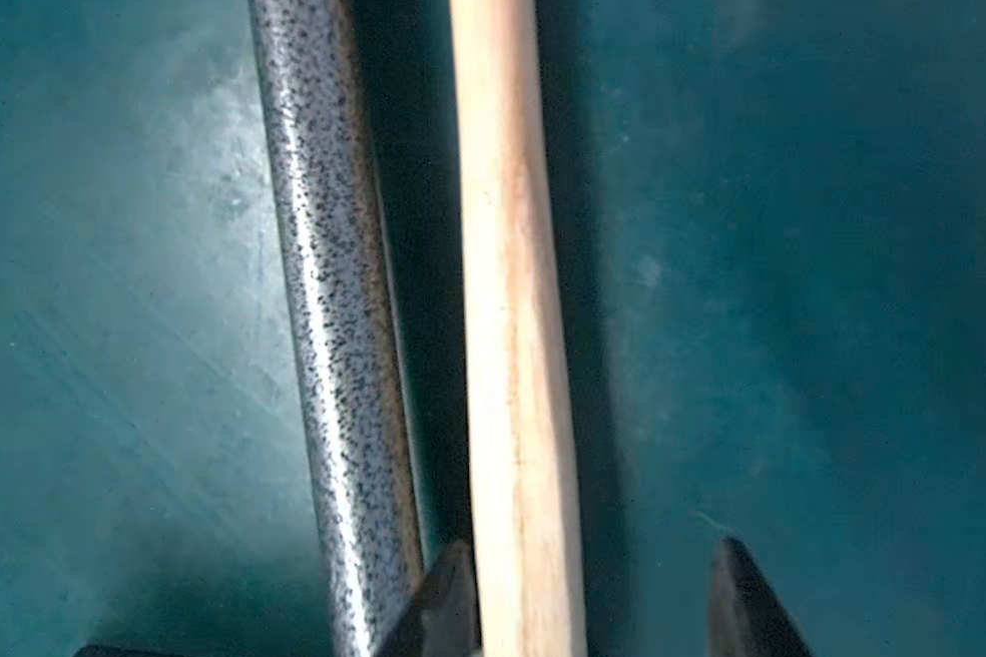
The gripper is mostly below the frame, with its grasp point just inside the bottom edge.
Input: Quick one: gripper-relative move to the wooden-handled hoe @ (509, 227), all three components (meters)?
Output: left: 0.014 m, up: 0.023 m and forward: 0.068 m
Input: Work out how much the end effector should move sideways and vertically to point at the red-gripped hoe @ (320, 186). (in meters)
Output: left: 0.057 m and up: 0.028 m
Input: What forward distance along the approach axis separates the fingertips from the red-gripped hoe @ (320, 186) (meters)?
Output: 0.076 m
